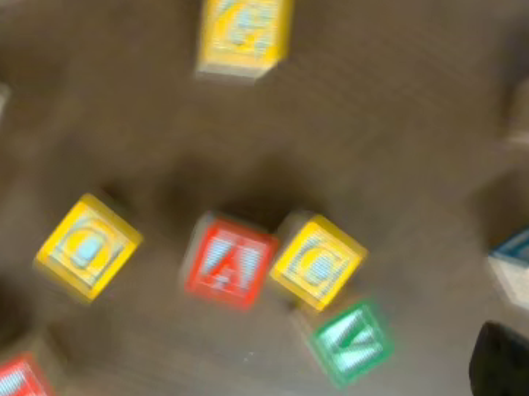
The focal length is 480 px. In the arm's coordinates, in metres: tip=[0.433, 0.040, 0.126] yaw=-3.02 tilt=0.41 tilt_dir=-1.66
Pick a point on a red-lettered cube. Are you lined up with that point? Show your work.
Red-lettered cube: pixel (231, 250)
Where the gripper would land: (180, 248)
Gap right in the picture: about 0.021 m
Gap up in the picture: about 0.005 m
Picture right, in the arm's axes = (cos(yaw), sin(yaw)) = (cos(-3.02), sin(-3.02)) = (-0.993, -0.121)
Picture up, in the arm's axes = (-sin(yaw), cos(yaw)) = (0.121, -0.993)
Move = gap right * picture right + gap up * picture up = 0.021 * (-0.993, -0.121) + 0.005 * (0.121, -0.993) = (-0.020, -0.008) m
Goal = tip + move = (0.433, 0.040) + (-0.020, -0.008) = (0.413, 0.032) m
Length of the move = sqrt((-0.020)^2 + (-0.008)^2) = 0.022 m
Lined up (within 0.02 m)? 0.022 >= 0.02, so no
